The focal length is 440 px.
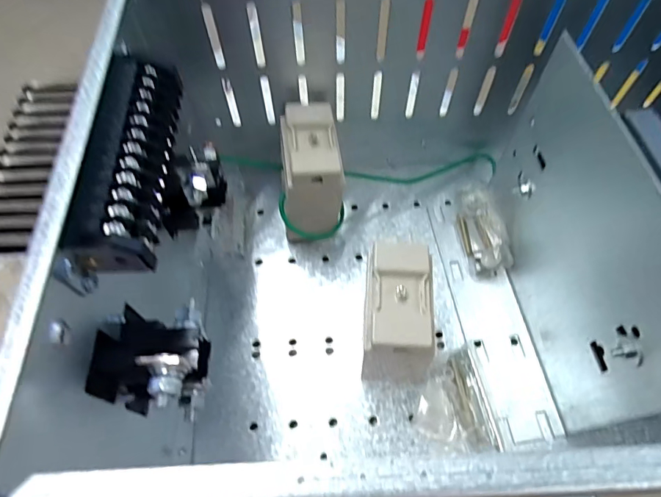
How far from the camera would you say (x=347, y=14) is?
25.5cm

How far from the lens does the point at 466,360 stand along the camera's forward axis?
11.36 inches

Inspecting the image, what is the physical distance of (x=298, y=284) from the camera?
327mm

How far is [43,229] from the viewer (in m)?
0.154

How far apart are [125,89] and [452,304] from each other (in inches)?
9.45

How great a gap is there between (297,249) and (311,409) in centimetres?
11.6

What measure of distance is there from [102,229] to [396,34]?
0.200 meters

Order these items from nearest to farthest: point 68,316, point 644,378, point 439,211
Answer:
point 68,316 → point 644,378 → point 439,211

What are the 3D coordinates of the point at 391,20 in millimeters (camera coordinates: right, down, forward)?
(36, -133, 259)

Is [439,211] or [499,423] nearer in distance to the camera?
[499,423]

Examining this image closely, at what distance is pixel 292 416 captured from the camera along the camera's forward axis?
281mm

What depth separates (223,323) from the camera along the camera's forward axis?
308 mm

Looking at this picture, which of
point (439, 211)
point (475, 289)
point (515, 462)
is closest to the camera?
point (515, 462)

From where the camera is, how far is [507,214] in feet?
0.999

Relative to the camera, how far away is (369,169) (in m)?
0.368

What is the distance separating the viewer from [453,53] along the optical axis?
0.280 meters

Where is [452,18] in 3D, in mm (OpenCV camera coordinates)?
(72, -135, 260)

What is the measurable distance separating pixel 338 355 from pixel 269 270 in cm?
8.2

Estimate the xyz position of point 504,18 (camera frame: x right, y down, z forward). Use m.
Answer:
(0.102, -0.135, 0.261)

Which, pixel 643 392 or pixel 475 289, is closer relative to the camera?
pixel 643 392

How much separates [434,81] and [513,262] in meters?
0.135

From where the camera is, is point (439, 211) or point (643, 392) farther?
point (439, 211)
